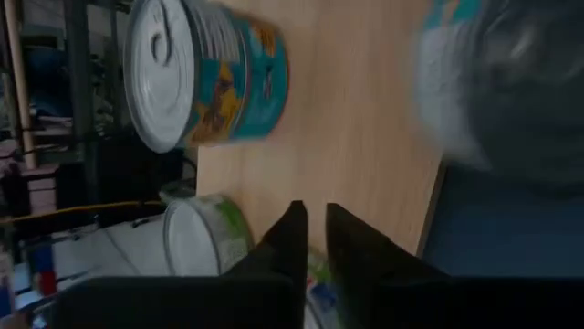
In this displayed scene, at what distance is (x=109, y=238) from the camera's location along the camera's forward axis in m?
3.646

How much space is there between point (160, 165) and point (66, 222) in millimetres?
951

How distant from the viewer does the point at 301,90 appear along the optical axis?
0.566 feet

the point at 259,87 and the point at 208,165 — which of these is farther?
the point at 208,165

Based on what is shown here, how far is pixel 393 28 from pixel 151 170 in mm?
2153

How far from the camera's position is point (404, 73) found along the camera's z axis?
13.0 cm

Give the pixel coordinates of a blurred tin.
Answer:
(511, 82)

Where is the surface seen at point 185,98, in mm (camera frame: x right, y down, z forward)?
(-52, -33, 142)

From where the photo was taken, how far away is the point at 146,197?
2.055 metres

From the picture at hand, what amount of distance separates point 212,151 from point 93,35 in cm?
264.0

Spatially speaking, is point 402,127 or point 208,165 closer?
point 402,127

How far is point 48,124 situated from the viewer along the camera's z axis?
6.837 ft

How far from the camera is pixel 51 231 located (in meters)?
2.235

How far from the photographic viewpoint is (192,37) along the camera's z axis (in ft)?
0.436

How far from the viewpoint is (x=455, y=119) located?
0.120m

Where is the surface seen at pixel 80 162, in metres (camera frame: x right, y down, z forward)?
(-1.532, -0.035, 2.103)

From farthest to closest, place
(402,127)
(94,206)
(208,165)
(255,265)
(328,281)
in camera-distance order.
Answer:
(94,206), (208,165), (328,281), (402,127), (255,265)

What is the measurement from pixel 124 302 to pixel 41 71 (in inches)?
106.12
